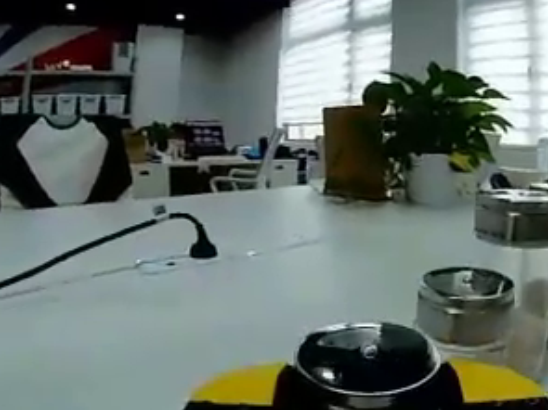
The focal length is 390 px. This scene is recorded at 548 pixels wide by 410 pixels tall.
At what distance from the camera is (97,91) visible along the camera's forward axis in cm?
441.3

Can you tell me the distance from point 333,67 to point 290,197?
2909mm

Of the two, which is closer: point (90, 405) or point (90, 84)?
point (90, 405)

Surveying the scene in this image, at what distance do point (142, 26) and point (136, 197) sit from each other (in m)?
3.148

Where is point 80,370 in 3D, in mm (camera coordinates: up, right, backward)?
(-112, -141, -233)

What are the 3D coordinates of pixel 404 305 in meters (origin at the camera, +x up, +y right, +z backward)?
(-0.094, 0.117, -0.339)

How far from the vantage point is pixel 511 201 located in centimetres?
17.1

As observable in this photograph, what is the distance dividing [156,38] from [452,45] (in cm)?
393.0

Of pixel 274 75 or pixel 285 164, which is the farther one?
pixel 274 75

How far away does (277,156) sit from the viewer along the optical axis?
352.1 centimetres

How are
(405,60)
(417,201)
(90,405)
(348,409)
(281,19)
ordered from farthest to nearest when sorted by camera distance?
(281,19) → (405,60) → (417,201) → (90,405) → (348,409)

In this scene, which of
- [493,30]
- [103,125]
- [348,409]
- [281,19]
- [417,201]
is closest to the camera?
[348,409]

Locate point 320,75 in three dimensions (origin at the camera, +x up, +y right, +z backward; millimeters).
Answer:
(1303, 431, -3763)

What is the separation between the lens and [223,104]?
5.580 meters

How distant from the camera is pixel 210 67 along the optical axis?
539.4 cm

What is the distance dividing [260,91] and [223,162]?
188.9 centimetres

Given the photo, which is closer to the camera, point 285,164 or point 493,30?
point 493,30

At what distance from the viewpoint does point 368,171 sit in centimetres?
97.7

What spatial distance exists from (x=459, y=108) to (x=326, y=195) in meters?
0.435

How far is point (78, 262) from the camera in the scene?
0.469 meters

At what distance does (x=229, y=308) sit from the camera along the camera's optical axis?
34.7cm

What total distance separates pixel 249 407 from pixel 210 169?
310.4cm

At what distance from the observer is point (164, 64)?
16.139 ft
